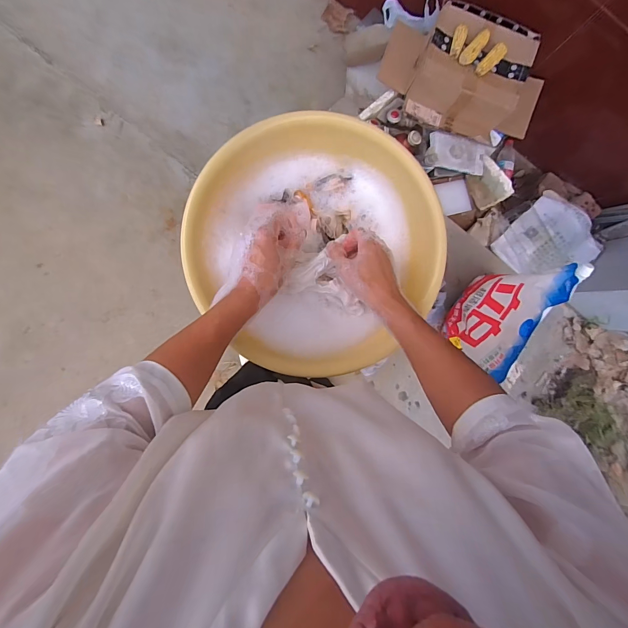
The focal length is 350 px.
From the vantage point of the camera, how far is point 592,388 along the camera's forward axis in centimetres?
170.9

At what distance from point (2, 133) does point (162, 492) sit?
5.904 ft

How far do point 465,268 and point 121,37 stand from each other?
176.4 cm

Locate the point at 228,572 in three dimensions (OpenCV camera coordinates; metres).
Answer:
(-0.044, 0.132, 0.182)

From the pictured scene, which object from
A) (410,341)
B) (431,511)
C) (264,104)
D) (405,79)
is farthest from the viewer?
(264,104)

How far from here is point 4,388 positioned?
139.3cm

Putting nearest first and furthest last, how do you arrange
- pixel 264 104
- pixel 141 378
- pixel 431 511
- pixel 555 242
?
pixel 431 511
pixel 141 378
pixel 264 104
pixel 555 242

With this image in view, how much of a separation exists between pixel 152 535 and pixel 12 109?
1.877 meters

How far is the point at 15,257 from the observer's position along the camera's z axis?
1397mm

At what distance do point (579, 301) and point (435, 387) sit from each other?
1649 mm

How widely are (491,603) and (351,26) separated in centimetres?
191.0

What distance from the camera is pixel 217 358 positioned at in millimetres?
428

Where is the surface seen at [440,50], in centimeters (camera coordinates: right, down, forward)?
(39.8, -83.4, 106.0)

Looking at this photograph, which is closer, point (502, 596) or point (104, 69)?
point (502, 596)

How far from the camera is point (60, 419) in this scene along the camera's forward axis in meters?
0.324

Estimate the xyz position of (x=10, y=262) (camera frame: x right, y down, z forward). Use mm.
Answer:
(-1252, -217, 1395)

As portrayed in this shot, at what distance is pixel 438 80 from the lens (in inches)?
43.47

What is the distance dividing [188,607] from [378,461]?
162 mm

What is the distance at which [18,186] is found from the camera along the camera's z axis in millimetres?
1373

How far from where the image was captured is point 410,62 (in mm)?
1183

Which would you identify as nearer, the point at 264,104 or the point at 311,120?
the point at 311,120

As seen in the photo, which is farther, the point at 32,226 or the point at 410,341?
the point at 32,226

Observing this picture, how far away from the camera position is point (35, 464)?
0.879 feet
